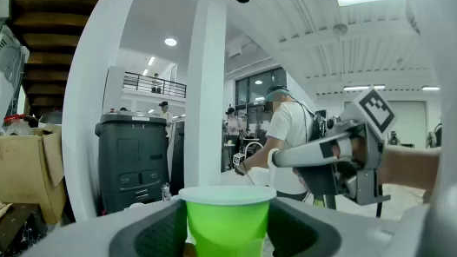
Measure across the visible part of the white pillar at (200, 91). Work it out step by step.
True size ≈ 27.4 cm
Endpoints: (187, 91), (222, 92)
Size in pixels = sqrt((222 - 187)^2 + (92 - 91)^2) = 35 px
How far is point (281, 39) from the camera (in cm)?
194.8
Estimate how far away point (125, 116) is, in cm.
76.7
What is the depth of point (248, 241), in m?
0.069
